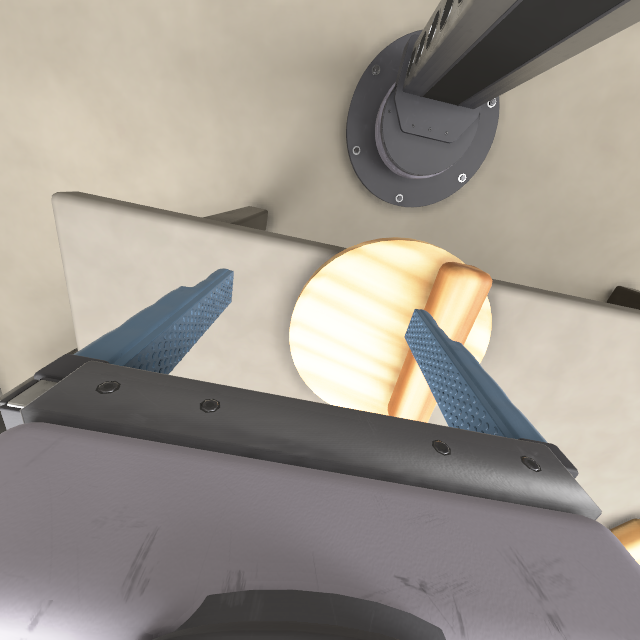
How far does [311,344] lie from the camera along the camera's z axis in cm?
40.7

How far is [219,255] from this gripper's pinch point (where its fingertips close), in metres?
0.24

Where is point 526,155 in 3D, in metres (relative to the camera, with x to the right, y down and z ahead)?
(0.709, -0.564, 0.993)

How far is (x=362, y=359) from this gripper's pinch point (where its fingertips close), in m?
0.23

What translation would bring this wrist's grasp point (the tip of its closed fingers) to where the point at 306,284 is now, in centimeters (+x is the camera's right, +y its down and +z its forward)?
(-2.0, -3.7, 17.9)

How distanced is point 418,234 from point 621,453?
0.84 m

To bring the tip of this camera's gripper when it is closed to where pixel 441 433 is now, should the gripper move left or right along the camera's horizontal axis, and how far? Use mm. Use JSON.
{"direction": "right", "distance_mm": 31}

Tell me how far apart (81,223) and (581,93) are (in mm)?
1394

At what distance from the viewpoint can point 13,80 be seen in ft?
3.10

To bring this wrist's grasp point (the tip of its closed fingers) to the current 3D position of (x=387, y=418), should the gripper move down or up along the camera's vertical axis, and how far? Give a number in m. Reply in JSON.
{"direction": "down", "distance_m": 0.038}

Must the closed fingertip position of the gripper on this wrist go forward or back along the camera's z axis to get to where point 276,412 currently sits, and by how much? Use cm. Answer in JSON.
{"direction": "back", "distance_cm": 13.6}

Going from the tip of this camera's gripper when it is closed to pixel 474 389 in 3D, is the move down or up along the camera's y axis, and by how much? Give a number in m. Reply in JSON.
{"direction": "down", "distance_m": 0.040}

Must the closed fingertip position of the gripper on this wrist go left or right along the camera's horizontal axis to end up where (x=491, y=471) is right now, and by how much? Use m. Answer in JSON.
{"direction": "right", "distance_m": 0.039}

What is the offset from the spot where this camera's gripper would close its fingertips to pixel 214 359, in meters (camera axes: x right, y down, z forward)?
(-0.168, 0.073, 0.247)

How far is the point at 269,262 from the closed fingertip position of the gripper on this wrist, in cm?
20.4

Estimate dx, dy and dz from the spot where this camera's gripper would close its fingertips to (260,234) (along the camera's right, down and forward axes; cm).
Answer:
(-8.0, -10.2, 17.4)

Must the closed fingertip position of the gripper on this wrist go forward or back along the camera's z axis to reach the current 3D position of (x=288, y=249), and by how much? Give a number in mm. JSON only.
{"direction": "forward", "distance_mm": 172}

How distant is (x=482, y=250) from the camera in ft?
3.71

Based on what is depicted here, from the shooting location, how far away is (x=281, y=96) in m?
0.94

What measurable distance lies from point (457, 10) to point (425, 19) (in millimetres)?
560
